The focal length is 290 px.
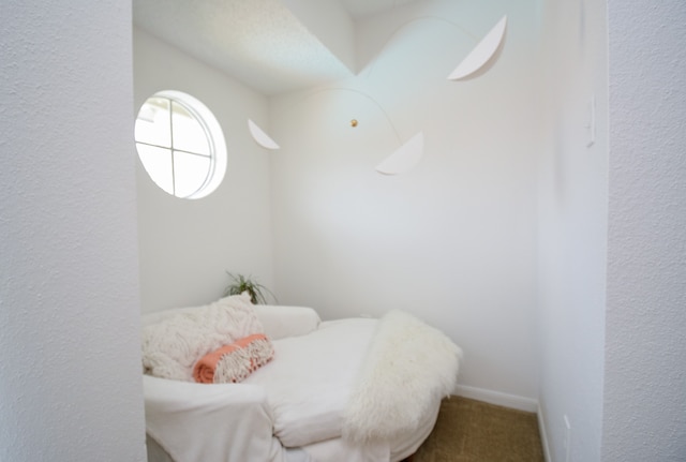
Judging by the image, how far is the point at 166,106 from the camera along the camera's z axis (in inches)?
84.7

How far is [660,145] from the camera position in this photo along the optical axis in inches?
22.9

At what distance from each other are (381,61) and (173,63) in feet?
5.00

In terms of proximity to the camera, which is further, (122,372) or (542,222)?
(542,222)

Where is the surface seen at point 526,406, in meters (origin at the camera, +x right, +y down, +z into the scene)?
(1.22, 1.16, 1.94)

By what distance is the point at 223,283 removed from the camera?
2.36 metres

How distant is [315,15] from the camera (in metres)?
1.93

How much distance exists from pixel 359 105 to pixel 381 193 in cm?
76

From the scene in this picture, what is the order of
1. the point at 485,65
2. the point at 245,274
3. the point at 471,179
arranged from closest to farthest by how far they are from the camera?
the point at 485,65
the point at 471,179
the point at 245,274

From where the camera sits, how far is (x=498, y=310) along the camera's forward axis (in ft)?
6.64

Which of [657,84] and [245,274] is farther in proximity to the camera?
[245,274]

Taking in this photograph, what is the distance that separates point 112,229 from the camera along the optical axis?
0.60 m

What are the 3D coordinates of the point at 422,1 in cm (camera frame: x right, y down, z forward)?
(60, -171, 220)

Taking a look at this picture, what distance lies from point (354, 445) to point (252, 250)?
180cm

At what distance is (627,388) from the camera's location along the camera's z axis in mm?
628

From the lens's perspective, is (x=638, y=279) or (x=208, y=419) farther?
(x=208, y=419)

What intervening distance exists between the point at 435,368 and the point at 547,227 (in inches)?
38.1

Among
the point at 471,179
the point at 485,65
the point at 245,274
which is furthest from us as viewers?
the point at 245,274

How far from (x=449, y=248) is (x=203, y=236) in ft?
6.05

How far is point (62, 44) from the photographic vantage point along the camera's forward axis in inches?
20.6

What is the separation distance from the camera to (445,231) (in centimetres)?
217

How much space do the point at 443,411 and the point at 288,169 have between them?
90.3 inches

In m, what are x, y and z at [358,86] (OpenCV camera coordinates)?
(0.13, -1.20, 2.45)
